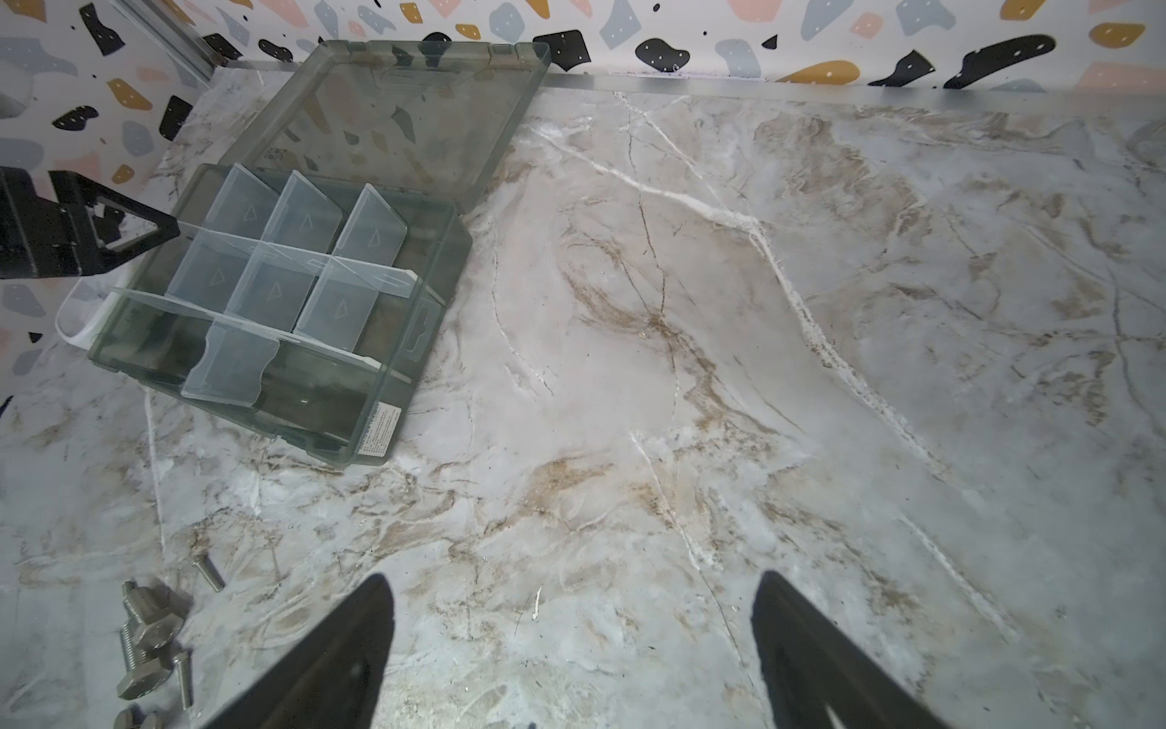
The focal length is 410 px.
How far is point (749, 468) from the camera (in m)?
0.258
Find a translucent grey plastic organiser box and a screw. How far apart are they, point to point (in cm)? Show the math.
Translucent grey plastic organiser box: at (362, 211), depth ≈ 33.0 cm
Screw: at (204, 565), depth ≈ 32.4 cm
Offset in the image plane ≈ 29.2 cm
Depth offset = 33.0 - 32.4 = 0.6 cm
Total distance = sqrt(offset in the image plane^2 + depth offset^2) = sqrt(29.2^2 + 0.6^2) = 29.2 cm
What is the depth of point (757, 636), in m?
0.093
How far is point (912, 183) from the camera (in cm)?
28.7
